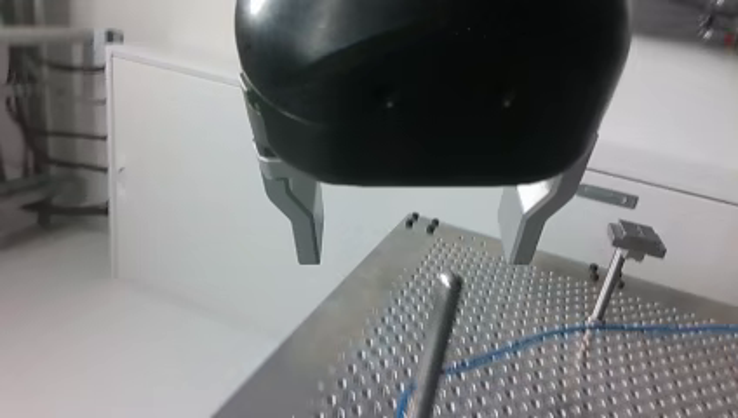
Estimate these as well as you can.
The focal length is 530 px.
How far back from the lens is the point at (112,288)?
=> Maybe 1.63 meters.
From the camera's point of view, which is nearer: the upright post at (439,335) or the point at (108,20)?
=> The upright post at (439,335), it seems.
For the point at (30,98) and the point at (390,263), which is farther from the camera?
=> The point at (30,98), by depth.
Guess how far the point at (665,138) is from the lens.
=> Maybe 1.27 meters.
